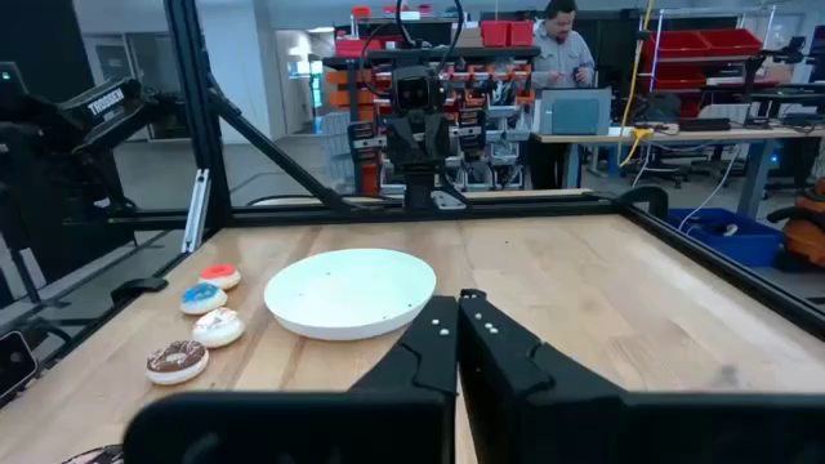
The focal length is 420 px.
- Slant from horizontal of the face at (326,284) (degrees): 5°
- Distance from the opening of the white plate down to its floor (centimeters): 1.4 cm
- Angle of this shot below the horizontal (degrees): 21°
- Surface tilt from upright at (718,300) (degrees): 90°
